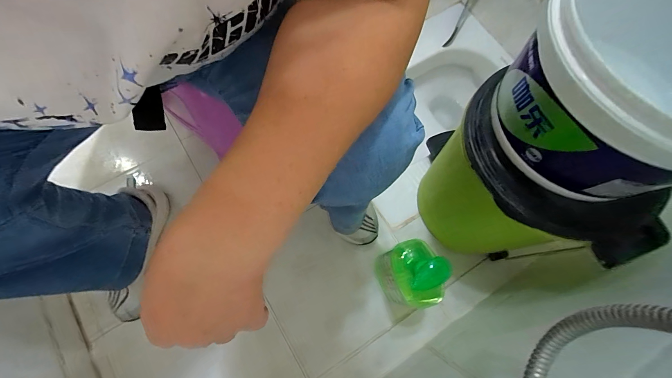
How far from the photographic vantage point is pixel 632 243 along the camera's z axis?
1.209 ft

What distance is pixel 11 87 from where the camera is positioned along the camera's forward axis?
0.148m

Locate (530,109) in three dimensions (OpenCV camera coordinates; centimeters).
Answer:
(20.7, -8.4, 31.8)

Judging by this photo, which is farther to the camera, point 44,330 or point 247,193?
point 44,330

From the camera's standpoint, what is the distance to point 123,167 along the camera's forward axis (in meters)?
0.720

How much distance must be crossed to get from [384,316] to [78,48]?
621mm

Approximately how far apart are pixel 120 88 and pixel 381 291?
1.922ft

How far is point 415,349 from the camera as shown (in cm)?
57.9

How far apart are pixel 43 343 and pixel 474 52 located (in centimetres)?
121.6

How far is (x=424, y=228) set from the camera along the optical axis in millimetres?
675

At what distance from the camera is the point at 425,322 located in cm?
61.4

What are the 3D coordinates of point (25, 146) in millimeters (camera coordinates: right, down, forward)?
(-328, -45, 315)

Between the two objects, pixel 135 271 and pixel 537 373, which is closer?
pixel 537 373

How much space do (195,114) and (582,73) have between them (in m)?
0.576

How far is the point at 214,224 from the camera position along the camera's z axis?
0.508ft

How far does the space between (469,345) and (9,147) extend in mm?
705

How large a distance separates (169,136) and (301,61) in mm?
750

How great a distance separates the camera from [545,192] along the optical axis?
0.366 metres

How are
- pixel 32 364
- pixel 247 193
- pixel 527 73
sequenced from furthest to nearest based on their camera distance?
pixel 32 364
pixel 527 73
pixel 247 193

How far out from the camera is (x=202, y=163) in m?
0.712

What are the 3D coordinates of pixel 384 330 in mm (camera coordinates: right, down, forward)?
(100, 291, 611)

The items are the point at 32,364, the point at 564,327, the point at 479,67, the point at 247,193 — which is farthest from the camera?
the point at 479,67

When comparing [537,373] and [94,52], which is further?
[537,373]
